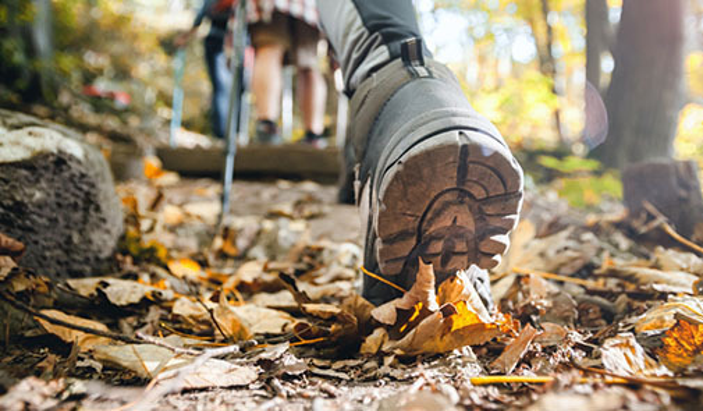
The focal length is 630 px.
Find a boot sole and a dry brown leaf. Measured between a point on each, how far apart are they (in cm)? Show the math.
Boot sole: at (447, 206), depth: about 37.7 cm
Dry brown leaf: at (436, 321), depth: about 35.9 cm
Offset in the image plane: about 6.6 cm
Depth offset = 37.7 - 35.9 = 1.8 cm
Straight-line distance = sqrt(offset in the image plane^2 + depth offset^2) = sqrt(6.6^2 + 1.8^2) = 6.8 cm
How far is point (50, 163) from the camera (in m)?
0.508
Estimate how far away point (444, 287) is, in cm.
38.8
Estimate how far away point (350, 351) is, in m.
0.396
